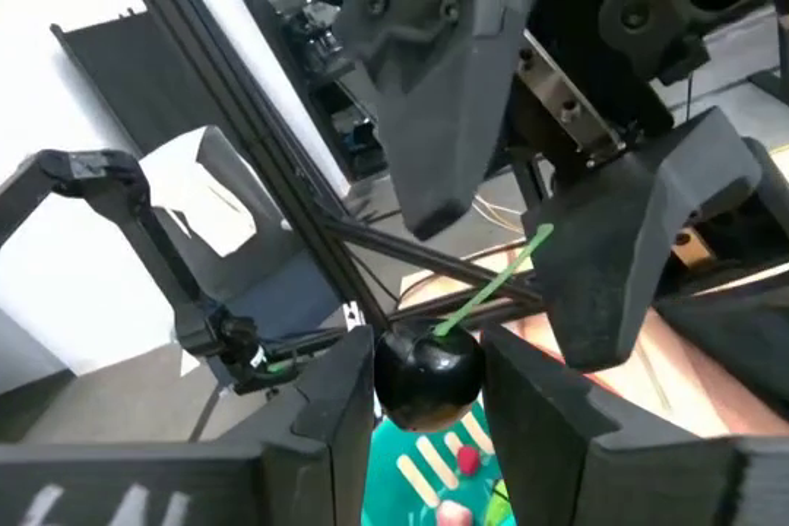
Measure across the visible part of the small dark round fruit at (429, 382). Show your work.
Real size: about 2.3 cm
Endpoints: (429, 322), (429, 431)
Apparent size = 431 - 322 = 109 px
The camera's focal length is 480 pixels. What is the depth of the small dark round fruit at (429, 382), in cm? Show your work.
Distance = focal length * real size / apparent size = 480 * 2.3 / 109 = 10.1 cm
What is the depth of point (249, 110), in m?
0.518
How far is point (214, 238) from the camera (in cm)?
175.2
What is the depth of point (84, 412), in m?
3.024
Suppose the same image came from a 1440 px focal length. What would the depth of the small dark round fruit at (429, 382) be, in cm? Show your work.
Distance = focal length * real size / apparent size = 1440 * 2.3 / 109 = 30.4 cm
